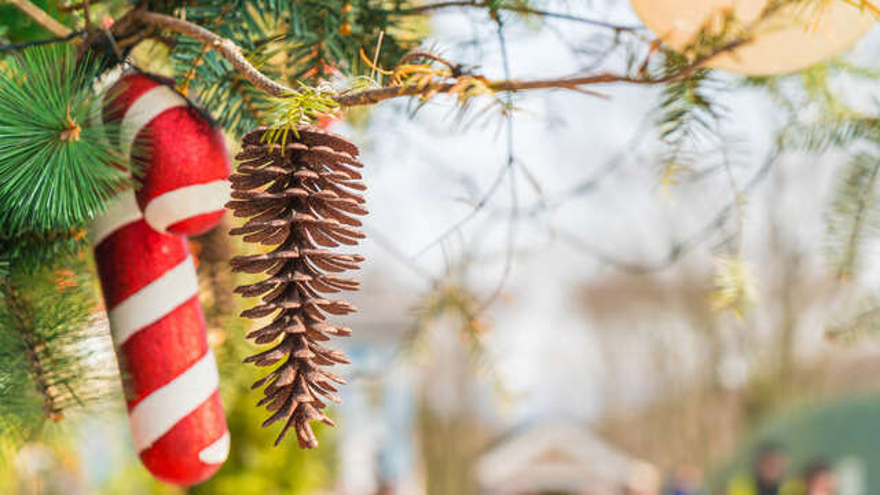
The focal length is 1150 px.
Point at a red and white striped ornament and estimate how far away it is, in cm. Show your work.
Position in the image: (161, 345)
Edge pixels: (123, 194), (194, 483)
Size in pixels = √((194 − 123)² + (483 − 194)²) = 298 px
True size ≈ 15.5 cm
Depth = focal length × true size ÷ size in pixels = 1150 × 15.5 ÷ 298 = 59.8 cm
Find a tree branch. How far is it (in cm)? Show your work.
Position in the image: (409, 90)
Edge pixels: (132, 15), (747, 40)
Size in pixels = √((747 − 132)² + (40 − 15)²) = 616 px
True size ≈ 26.7 cm
Depth = focal length × true size ÷ size in pixels = 1150 × 26.7 ÷ 616 = 49.8 cm
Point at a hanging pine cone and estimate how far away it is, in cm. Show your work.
Position in the image: (299, 264)
Edge pixels: (299, 129), (301, 446)
Size in pixels = √((301 − 299)² + (446 − 129)²) = 317 px
True size ≈ 13.3 cm
Depth = focal length × true size ÷ size in pixels = 1150 × 13.3 ÷ 317 = 48.2 cm
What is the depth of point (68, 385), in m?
0.59
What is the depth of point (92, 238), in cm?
60.1
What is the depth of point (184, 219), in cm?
57.4
